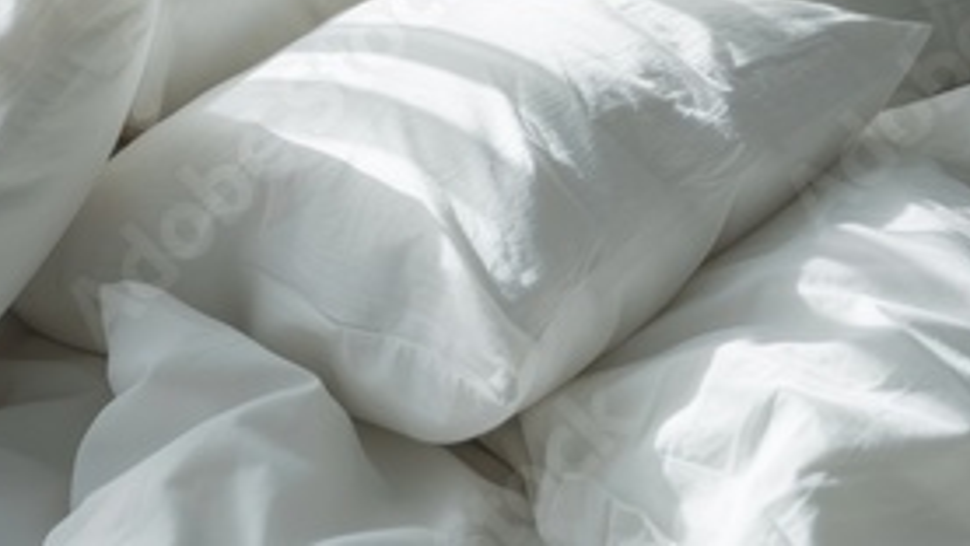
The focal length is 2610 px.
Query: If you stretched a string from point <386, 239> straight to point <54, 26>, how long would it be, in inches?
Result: Roughly 10 in in a straight line.
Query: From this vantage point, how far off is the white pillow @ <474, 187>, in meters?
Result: Depth: 1.58 m.
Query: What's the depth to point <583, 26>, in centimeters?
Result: That's 171 cm.
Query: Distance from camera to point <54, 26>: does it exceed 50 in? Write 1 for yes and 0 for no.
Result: 1
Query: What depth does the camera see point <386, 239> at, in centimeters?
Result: 159 cm.
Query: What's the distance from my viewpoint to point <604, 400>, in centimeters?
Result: Estimated at 157 cm.
